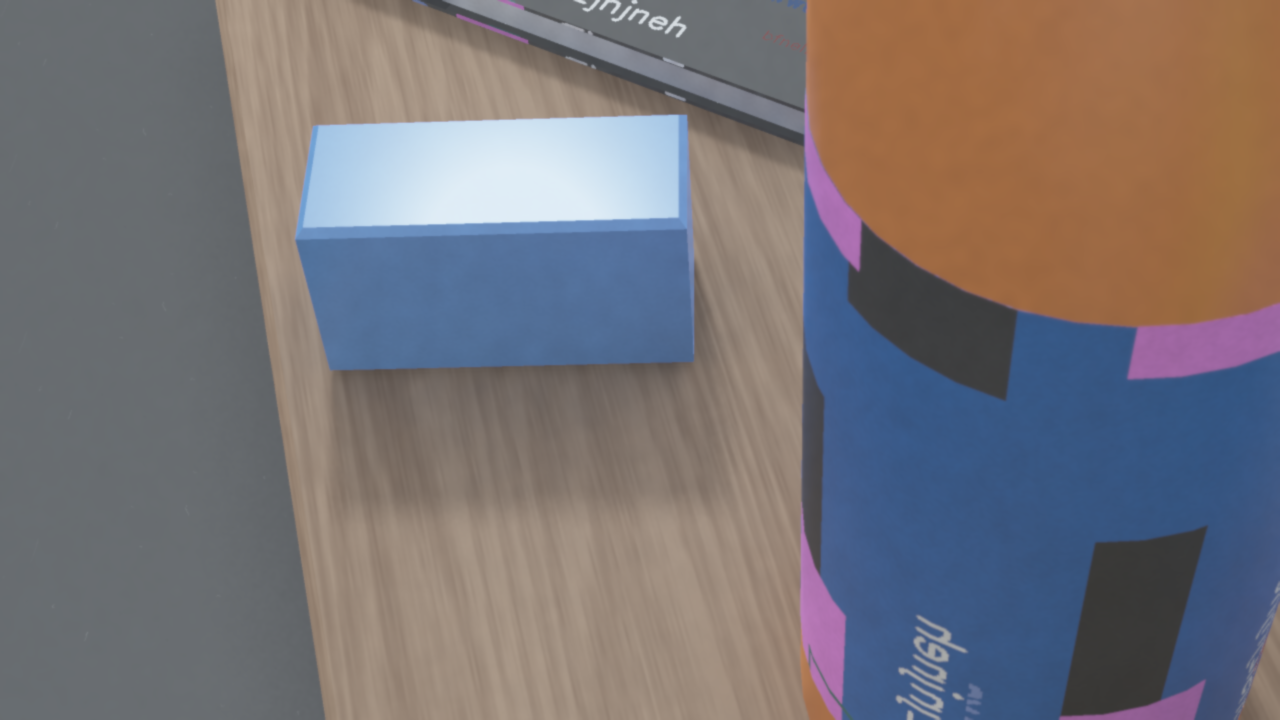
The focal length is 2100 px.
The vector from the spot at pixel x=498, y=180 to the block located at x=500, y=242 has a length of 1.1 cm.
Comparing how far the spot at pixel x=491, y=247 and the spot at pixel x=1120, y=587 are from the camera, the nearer is the spot at pixel x=1120, y=587.
The spot at pixel x=1012, y=394 lies at roughly 21.9 cm from the camera.
Straight-line distance, the spot at pixel x=817, y=677 to the spot at pixel x=1208, y=455: 9.1 cm.
Straight-line distance, the spot at pixel x=523, y=289 to the spot at pixel x=1012, y=394: 14.1 cm.
The distance between the lens and the block located at x=500, y=242 is 33.8 cm.
Relative to the camera, the spot at pixel x=523, y=289 sits at a depth of 34.7 cm.
